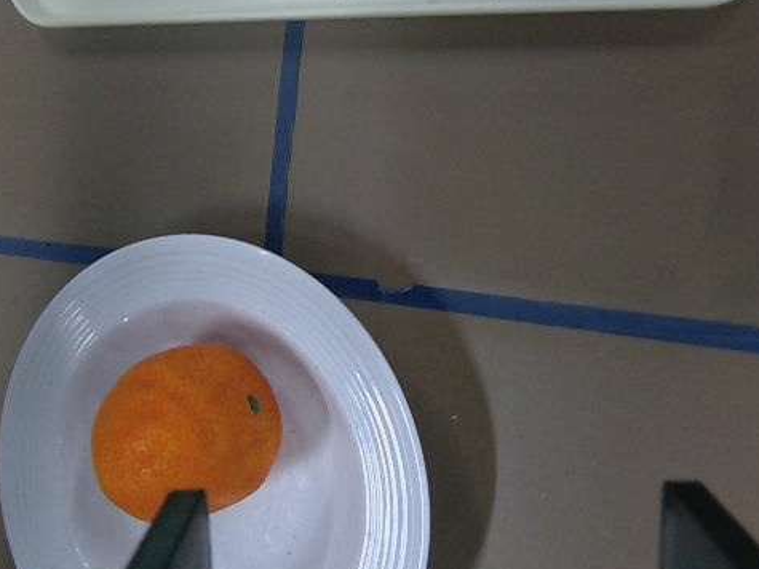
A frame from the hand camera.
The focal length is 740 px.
how much further forward from the fingertips to the white round plate near x=328, y=539
[millimetres] A rough figure will do. Write numbers in words.

One hundred fifty-five millimetres

What about the orange near x=189, y=419, within 310 millimetres of the jaw tips?

Yes

Left/right offset of the white round plate near x=328, y=539 with respect to the end effector, in millimetres? A rough figure will do. Write numbers in words.

Left by thirty-three millimetres

What's the image-vertical offset of the white round plate near x=328, y=539 from the gripper's line in the wrist camera, in millimetres? A rough figure will do. Write numbers in words.

Down by ninety-three millimetres

